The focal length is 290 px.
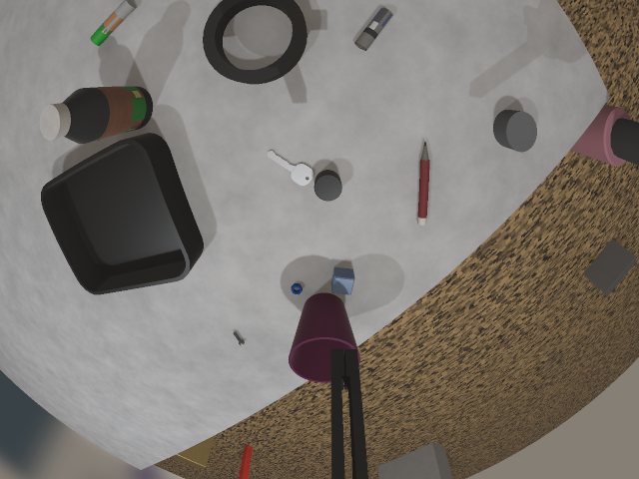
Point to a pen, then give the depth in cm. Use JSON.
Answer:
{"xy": [423, 187], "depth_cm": 30.6}

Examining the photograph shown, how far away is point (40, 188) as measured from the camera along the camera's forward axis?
31.2cm

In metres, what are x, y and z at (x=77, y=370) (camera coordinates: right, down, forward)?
(-0.615, 0.333, 0.517)

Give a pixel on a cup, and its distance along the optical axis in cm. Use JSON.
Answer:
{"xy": [316, 325], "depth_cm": 31.2}

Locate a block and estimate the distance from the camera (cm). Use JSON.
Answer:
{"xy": [342, 280], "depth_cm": 34.3}

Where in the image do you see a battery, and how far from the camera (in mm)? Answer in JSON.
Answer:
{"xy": [373, 29], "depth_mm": 231}

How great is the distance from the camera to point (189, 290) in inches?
15.13

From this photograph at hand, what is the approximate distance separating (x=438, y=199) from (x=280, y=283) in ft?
0.732

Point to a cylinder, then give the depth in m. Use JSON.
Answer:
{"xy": [327, 185], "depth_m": 0.295}

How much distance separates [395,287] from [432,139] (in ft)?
0.637

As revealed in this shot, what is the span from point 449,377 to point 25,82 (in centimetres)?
224.8

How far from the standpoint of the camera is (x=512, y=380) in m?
1.745

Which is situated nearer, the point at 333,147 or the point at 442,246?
the point at 333,147

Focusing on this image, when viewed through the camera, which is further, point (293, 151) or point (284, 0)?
point (293, 151)

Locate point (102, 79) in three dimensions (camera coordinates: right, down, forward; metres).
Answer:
(-0.265, -0.196, 0.253)

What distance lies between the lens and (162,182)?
0.276m

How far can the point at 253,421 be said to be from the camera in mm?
1915

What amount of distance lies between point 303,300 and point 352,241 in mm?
108

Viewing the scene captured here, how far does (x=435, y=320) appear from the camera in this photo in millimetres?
1431

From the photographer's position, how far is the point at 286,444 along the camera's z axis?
2.093m

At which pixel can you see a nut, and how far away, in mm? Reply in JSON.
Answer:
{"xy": [295, 290], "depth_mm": 376}

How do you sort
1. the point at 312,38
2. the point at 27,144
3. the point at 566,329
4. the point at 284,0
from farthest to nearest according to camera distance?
the point at 566,329 → the point at 27,144 → the point at 312,38 → the point at 284,0

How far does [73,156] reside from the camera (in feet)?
0.965
